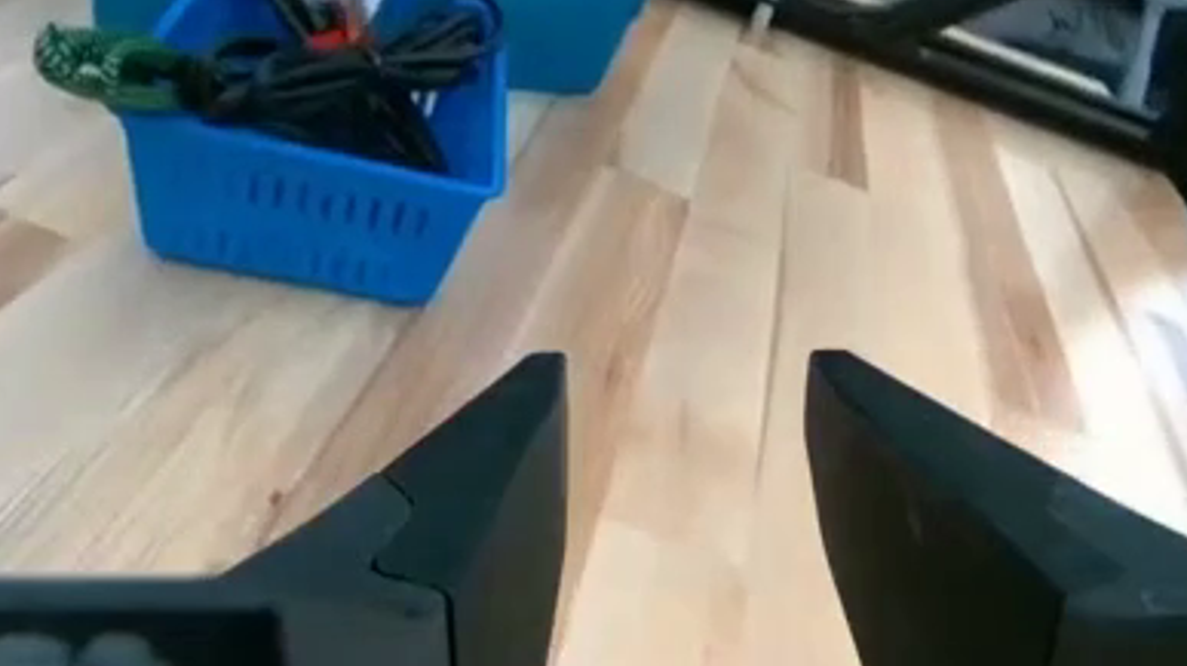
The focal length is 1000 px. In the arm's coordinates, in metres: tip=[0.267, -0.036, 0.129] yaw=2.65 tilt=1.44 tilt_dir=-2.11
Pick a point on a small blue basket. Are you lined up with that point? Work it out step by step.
Small blue basket: at (271, 210)
Spot straight below the gripper: below the image
Gap right in the image ≈ -0.082 m
Gap up in the image ≈ 0.174 m
Image right, in the arm's axes = (cos(yaw), sin(yaw)) = (cos(2.65), sin(2.65)) = (-0.882, 0.472)
Image up, in the arm's axes = (-sin(yaw), cos(yaw)) = (-0.472, -0.882)
Move = gap right × image right + gap up × image up = -0.082 × (-0.882, 0.472) + 0.174 × (-0.472, -0.882) = (-0.010, -0.192) m
New position = tip + move = (0.267, -0.036) + (-0.010, -0.192) = (0.257, -0.228) m
Length of the move = √((-0.010)² + (-0.192)²) = 0.192 m
Lined up (within 0.02 m)? 0.192 ≥ 0.02, so no
